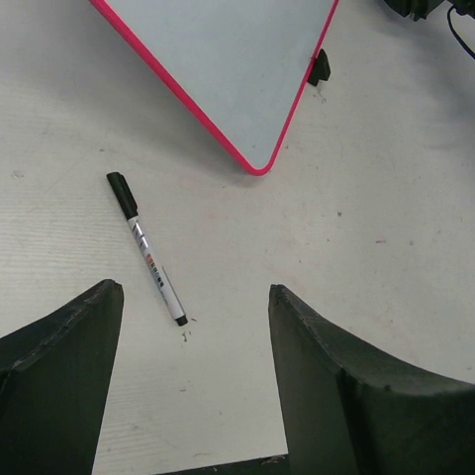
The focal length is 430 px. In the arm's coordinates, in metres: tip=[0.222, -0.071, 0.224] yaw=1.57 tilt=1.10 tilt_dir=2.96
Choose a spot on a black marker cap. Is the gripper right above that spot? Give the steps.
Black marker cap: at (118, 182)
Spot straight below the gripper: (114, 307)
Gap right in the picture ≈ -0.002 m
Gap up in the picture ≈ 0.103 m
Picture right, in the arm's axes = (cos(yaw), sin(yaw)) = (cos(1.57), sin(1.57)) = (0.001, 1.000)
Picture up, in the arm's axes = (-sin(yaw), cos(yaw)) = (-1.000, 0.001)
Move = gap right * picture right + gap up * picture up = -0.002 * (0.001, 1.000) + 0.103 * (-1.000, 0.001) = (-0.103, -0.002) m
Goal = tip + move = (0.222, -0.071) + (-0.103, -0.002) = (0.119, -0.073) m
Distance to move = sqrt((-0.103)^2 + (-0.002)^2) = 0.103 m
Lined up (within 0.02 m)? 0.103 >= 0.02, so no
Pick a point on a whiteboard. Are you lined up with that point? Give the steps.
Whiteboard: at (229, 49)
Spot straight below the gripper: (114, 307)
Gap right in the picture ≈ 0.080 m
Gap up in the picture ≈ 0.217 m
Picture right, in the arm's axes = (cos(yaw), sin(yaw)) = (cos(1.57), sin(1.57)) = (0.001, 1.000)
Picture up, in the arm's axes = (-sin(yaw), cos(yaw)) = (-1.000, 0.001)
Move = gap right * picture right + gap up * picture up = 0.080 * (0.001, 1.000) + 0.217 * (-1.000, 0.001) = (-0.217, 0.080) m
Goal = tip + move = (0.222, -0.071) + (-0.217, 0.080) = (0.005, 0.009) m
Distance to move = sqrt((-0.217)^2 + 0.080^2) = 0.231 m
Lined up (within 0.02 m)? 0.231 >= 0.02, so no
